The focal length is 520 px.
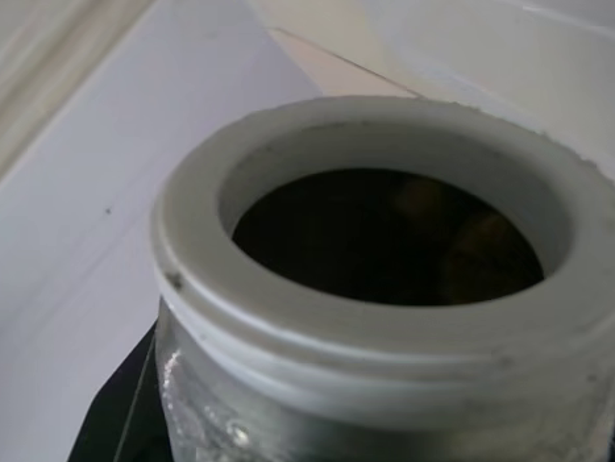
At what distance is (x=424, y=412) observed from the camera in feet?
0.169

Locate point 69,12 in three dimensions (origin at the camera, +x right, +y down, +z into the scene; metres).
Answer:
(-0.407, -0.374, 0.877)

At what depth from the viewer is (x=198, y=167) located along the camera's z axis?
0.059 metres

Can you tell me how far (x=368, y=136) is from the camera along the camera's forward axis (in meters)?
0.063

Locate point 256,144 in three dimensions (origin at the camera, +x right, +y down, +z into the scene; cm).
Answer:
(-0.6, -1.0, 6.0)

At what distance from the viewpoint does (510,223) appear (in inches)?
2.52

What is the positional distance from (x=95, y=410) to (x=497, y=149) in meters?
0.057

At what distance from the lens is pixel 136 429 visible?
59mm

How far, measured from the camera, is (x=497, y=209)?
6.5 centimetres

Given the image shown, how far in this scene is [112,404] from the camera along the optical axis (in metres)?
0.061

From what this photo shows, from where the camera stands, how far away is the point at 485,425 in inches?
2.11

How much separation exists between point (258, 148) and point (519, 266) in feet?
0.112

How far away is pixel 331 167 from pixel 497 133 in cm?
2.0

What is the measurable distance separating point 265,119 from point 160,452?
0.137ft

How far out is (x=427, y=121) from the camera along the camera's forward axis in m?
0.062

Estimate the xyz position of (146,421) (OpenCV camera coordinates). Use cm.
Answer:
(-1.9, 2.3, 6.0)

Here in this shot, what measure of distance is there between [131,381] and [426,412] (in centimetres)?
3.7
